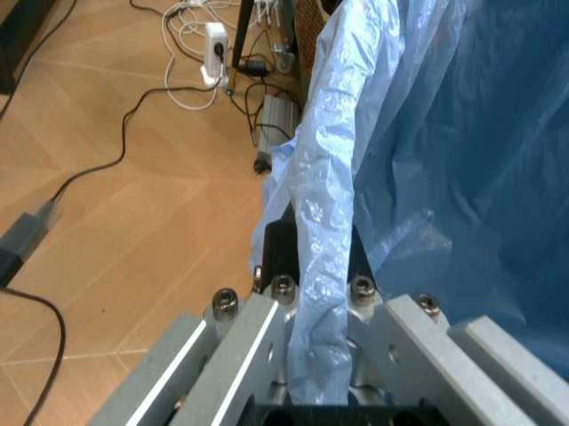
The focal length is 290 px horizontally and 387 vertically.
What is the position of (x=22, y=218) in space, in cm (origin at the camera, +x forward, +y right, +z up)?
(67.4, -61.8, -0.2)

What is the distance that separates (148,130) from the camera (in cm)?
94.5

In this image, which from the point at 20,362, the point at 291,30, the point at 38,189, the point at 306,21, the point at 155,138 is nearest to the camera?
the point at 20,362

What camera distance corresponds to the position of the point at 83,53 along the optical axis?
3.445 ft

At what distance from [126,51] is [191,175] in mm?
552

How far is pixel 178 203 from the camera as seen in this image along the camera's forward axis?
0.84 m

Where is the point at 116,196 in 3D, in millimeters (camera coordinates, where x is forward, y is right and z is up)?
(798, -466, 43)

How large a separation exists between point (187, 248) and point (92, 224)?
243 millimetres

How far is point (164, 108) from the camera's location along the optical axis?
1.01 metres

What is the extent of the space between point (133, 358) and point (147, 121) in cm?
60.3

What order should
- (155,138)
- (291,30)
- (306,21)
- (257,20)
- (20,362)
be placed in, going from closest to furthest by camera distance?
(20,362) → (155,138) → (306,21) → (291,30) → (257,20)

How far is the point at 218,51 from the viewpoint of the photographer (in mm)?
1068

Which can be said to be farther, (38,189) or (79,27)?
(79,27)

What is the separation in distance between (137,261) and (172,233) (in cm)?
10.4

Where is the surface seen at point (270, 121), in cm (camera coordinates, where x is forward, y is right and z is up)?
(103.8, -4.7, 25.9)

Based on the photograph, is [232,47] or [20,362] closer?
[20,362]

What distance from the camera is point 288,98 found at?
1.20 metres

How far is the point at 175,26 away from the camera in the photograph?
129.1 cm

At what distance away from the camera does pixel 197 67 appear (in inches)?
46.69

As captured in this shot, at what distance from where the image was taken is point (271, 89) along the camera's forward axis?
4.047 ft

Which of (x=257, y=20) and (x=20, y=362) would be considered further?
(x=257, y=20)

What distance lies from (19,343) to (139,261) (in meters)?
0.25

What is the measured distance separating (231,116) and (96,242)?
0.57m
